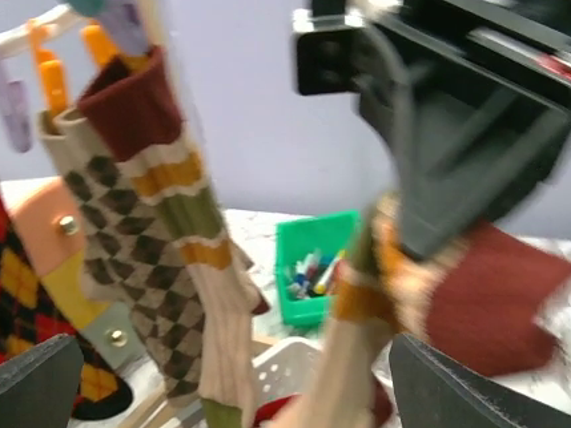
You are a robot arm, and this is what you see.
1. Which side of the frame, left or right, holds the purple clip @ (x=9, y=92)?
left
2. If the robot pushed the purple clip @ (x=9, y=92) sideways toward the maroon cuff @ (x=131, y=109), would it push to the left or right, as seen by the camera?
right
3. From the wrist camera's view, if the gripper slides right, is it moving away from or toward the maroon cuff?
away from
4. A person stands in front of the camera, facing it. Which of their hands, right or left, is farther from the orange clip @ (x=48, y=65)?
left
